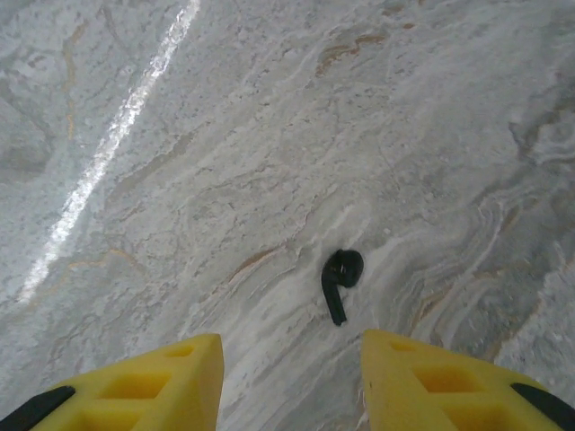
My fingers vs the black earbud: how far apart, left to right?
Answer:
2 centimeters right
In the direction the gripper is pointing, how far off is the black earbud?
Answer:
About 5 centimeters
